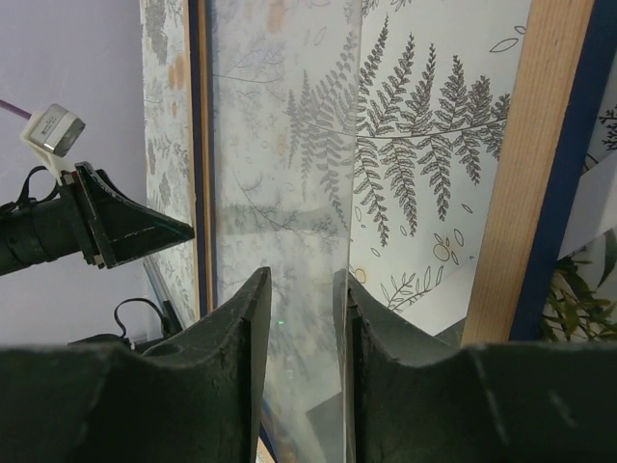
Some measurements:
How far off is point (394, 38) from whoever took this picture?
0.162m.
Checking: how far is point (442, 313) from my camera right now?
0.159m.
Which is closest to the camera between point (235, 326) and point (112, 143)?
Point (235, 326).
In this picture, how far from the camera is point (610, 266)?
0.106m.
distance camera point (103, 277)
0.800m.
